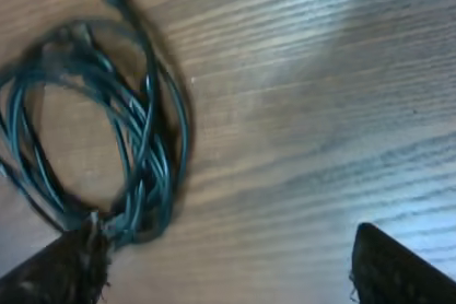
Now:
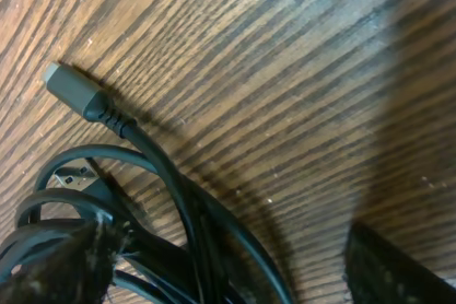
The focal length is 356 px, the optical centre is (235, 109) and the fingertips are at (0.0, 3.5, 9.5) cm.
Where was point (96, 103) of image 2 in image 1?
out of view
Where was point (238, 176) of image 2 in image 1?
[181, 62]
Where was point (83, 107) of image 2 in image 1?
out of view
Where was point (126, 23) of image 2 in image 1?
out of view
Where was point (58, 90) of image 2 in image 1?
out of view
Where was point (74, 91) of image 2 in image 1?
out of view
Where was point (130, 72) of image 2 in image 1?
out of view
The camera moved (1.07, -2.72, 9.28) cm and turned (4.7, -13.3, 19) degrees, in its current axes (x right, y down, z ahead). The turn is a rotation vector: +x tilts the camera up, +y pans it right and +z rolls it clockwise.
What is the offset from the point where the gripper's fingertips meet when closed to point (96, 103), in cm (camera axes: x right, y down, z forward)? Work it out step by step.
Match in image 1: out of view, so can't triangulate
Depth ≈ 11.5 cm
Right of the camera = (x - centre x) · depth / focal length = (96 - 235) · 11.5 / 356 = -4.5 cm
Down from the camera = (y - centre y) · depth / focal length = (103 - 109) · 11.5 / 356 = -0.2 cm
Offset = (right, down, depth) - fingertips = (-4.5, -0.2, 11.5) - (0.0, 3.5, 9.5) = (-4.5, -3.7, 2.0) cm
Between the fingers? no
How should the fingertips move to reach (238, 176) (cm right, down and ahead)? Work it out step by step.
Match in image 1: (181, 62)
Lens distortion: small
Corrected for the turn = (181, 62) rotated by (-4.7, 13.3, -19) degrees = (255, 98)
Parallax in y = 98 - 176 = -78 px
Pixels from centre = 98 - 109 = -11 px
Depth = (focal length · move down - pixels from centre · move ahead) / parallax = (356 · (-2.72) - (-11) · 9.28) / (-78) = (-968.32 - (-102.08)) / (-78) = -866.24 / (-78) = 11.1 cm
Right of the camera = (x - centre x) · depth / focal length = (238 - 235) · 11.1 / 356 = 0.1 cm
Down from the camera = (y - centre y) · depth / focal length = (176 - 109) · 11.1 / 356 = 2.1 cm
Offset = (right, down, depth) - fingertips = (0.1, 2.1, 11.1) - (0.0, 3.5, 9.5) = (0.1, -1.4, 1.6) cm
Between the fingers? no
